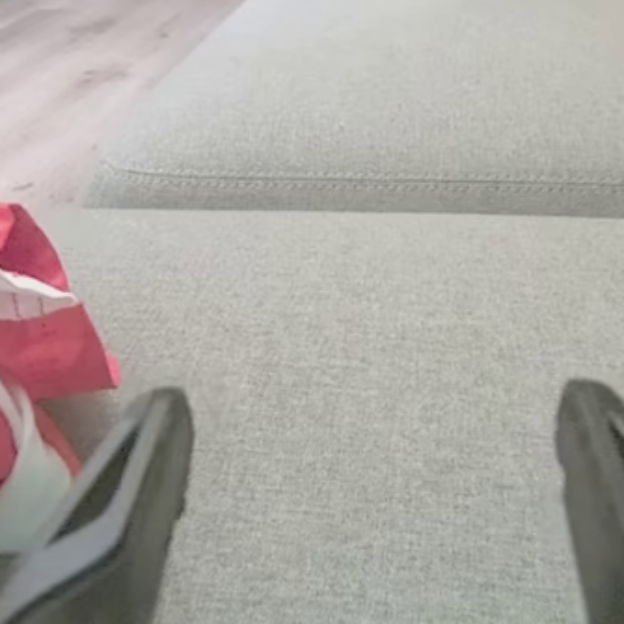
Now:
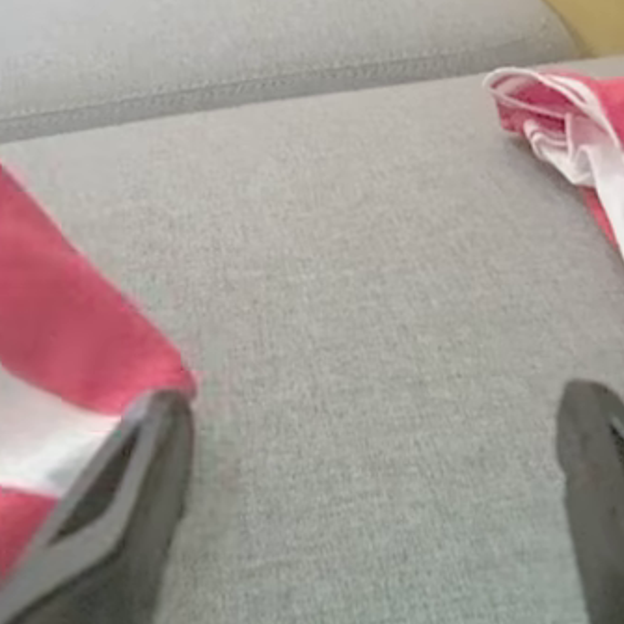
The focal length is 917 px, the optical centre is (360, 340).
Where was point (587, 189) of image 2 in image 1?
out of view
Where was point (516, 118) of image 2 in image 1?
out of view
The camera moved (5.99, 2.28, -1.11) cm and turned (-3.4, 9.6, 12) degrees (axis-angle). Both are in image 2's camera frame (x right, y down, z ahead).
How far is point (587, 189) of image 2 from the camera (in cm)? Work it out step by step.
Match in image 1: out of view, so can't triangulate
Depth ≈ 31.4 cm
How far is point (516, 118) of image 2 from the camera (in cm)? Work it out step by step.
Match in image 1: out of view, so can't triangulate
Depth ≈ 34.9 cm
